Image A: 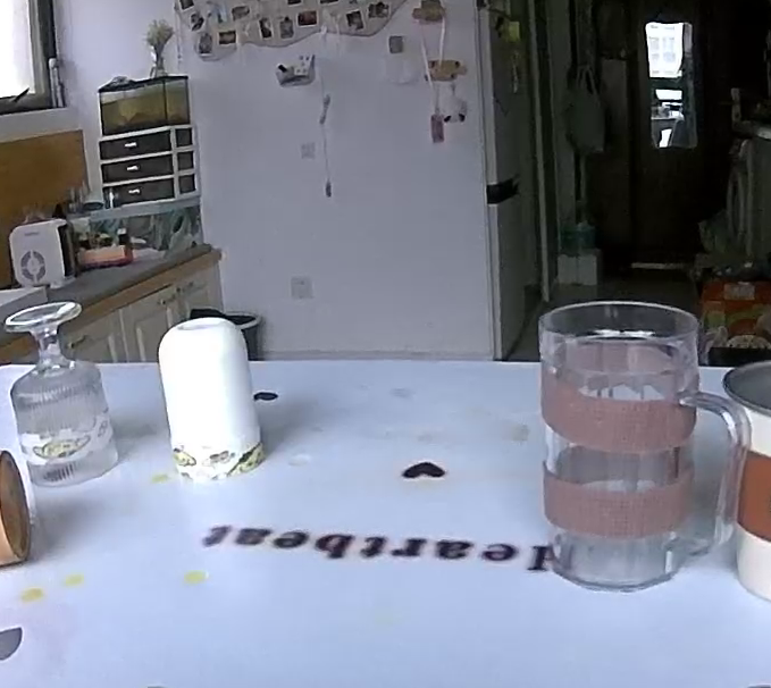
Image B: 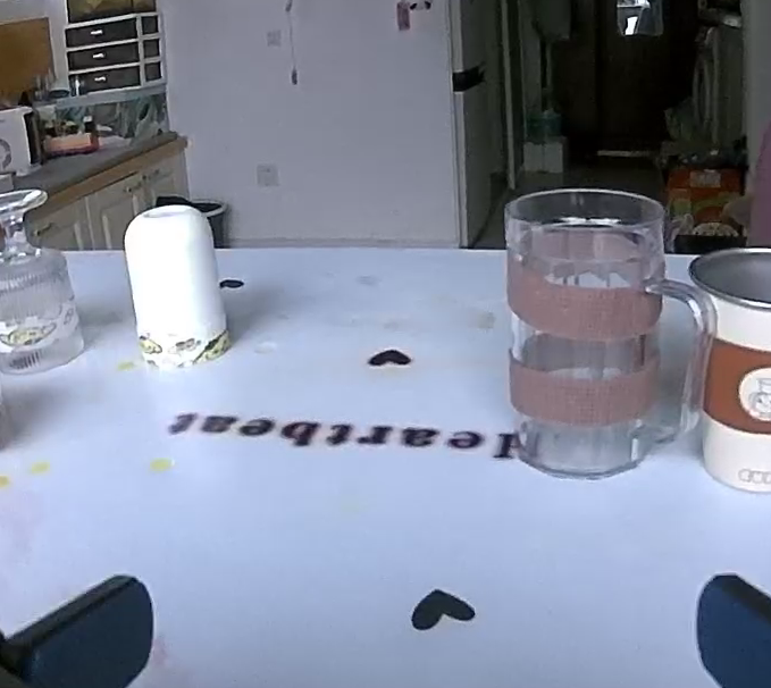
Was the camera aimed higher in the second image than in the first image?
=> No.
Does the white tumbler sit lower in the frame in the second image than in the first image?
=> No.
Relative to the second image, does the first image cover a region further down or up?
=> Up.
